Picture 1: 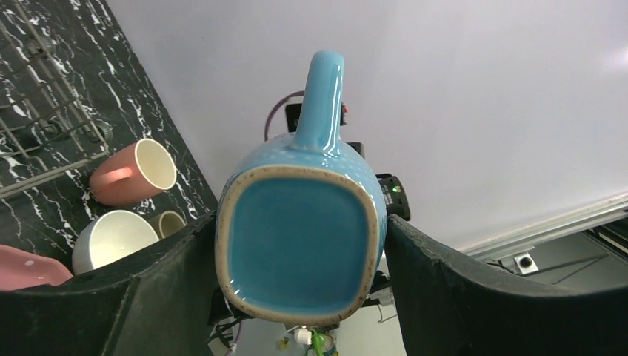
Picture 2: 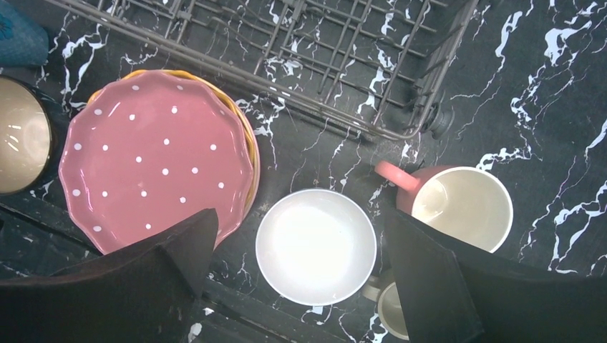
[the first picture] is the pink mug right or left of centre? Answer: Left.
